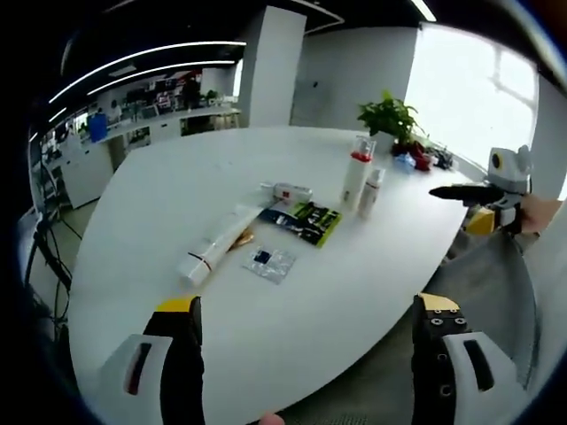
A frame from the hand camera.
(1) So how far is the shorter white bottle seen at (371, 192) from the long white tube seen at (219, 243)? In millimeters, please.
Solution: Around 295 mm, point to point.
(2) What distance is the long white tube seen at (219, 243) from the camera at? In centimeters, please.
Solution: Close to 25.4 cm.
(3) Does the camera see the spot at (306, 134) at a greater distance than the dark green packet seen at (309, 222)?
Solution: Yes
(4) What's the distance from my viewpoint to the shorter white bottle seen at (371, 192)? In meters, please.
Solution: Maybe 0.358 m.
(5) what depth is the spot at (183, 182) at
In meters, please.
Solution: The camera is 0.429 m from the spot at (183, 182).
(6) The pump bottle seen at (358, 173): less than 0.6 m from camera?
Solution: Yes
